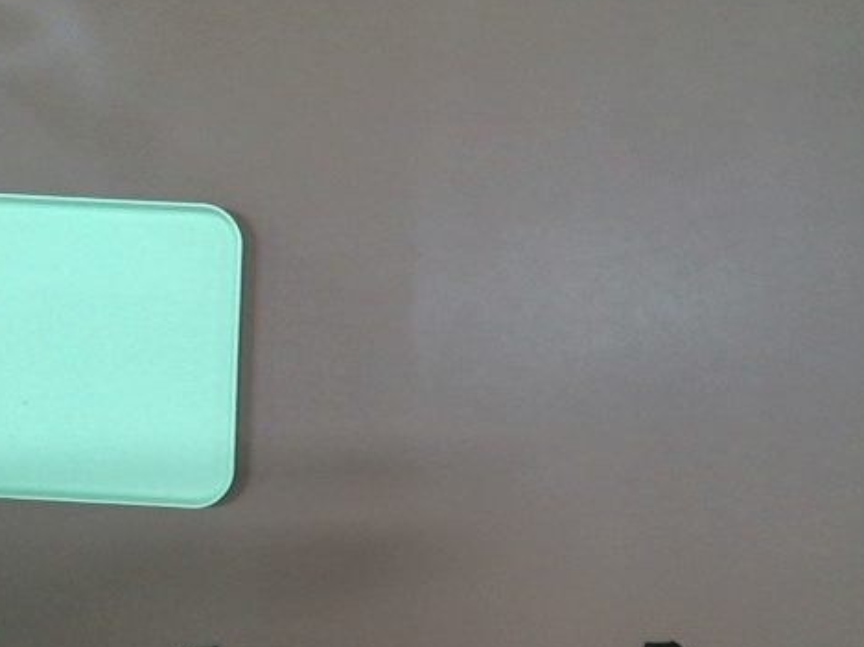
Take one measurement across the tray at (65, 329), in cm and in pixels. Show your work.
Actual size: about 26.5 cm
Opposite edges: (52, 498), (67, 198)
Size in the image = sqrt((67 - 52)^2 + (498 - 198)^2) = 300 px
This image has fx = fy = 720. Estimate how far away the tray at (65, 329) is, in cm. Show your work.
Distance from the camera = focal length * actual size / size in the image = 720 * 26.5 / 300 = 63.6 cm
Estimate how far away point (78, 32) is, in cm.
61.5
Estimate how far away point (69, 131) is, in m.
0.62
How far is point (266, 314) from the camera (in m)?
0.63
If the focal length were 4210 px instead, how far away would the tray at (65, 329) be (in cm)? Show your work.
Distance from the camera = focal length * actual size / size in the image = 4210 * 26.5 / 300 = 371.9 cm
